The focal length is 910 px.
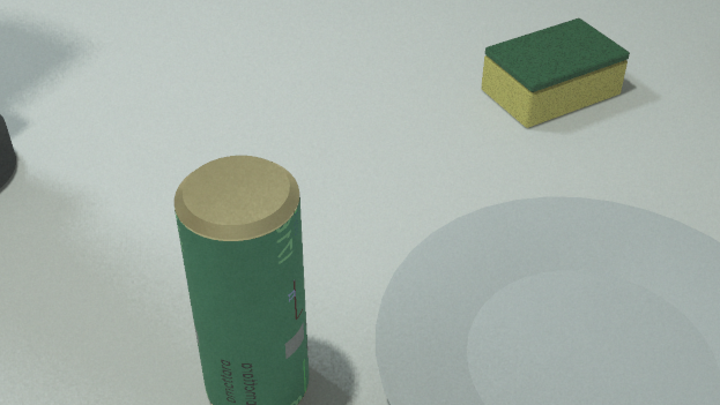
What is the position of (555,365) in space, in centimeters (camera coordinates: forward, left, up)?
(47.6, -10.2, -8.5)

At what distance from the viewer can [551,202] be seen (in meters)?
0.551

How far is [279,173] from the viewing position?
0.389m

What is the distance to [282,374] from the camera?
431 millimetres

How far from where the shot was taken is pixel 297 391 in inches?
17.73

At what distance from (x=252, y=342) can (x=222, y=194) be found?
0.073 metres

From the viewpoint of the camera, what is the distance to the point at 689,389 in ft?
1.527

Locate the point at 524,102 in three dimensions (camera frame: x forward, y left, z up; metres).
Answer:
(0.624, -0.113, 0.069)

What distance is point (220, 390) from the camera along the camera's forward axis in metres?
0.438

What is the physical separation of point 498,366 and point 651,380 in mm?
78

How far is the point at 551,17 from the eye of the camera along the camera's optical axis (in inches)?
29.44

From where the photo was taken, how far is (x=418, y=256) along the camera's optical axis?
0.516m

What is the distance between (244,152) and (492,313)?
210 millimetres

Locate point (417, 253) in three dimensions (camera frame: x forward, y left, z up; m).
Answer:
(0.518, -0.033, -0.029)

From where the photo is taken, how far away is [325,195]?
58.1cm
